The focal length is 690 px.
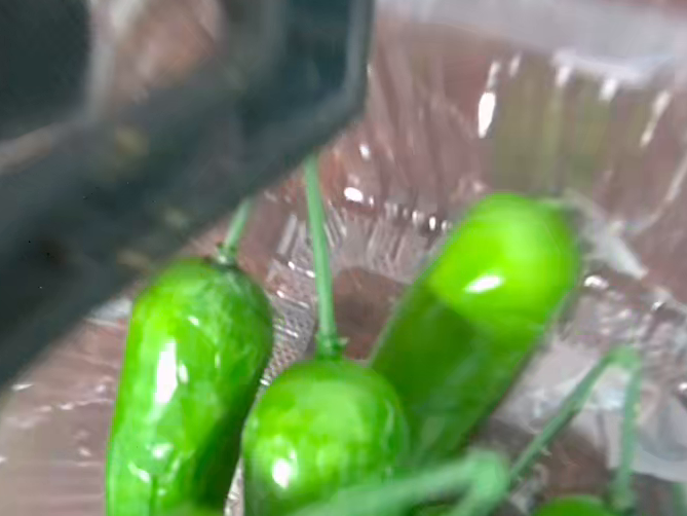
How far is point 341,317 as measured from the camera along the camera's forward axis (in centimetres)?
14.2

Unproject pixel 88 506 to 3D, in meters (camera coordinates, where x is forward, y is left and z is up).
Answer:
(0.146, 0.058, -0.052)

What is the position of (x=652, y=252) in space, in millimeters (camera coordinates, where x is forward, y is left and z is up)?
(131, -55, 0)

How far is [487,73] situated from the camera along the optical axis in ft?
0.480

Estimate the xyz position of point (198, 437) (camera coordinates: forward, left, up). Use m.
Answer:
(0.106, 0.023, -0.027)

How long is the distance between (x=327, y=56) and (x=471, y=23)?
0.098 meters

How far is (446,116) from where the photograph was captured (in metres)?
0.146

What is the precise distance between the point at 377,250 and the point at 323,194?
1.6 centimetres

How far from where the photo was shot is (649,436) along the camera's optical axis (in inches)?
4.86

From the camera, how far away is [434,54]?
150mm

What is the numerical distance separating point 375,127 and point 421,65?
1.5cm

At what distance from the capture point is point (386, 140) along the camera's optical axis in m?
0.148

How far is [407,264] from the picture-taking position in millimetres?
141

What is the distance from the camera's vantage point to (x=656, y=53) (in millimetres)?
139

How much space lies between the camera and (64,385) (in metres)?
0.154
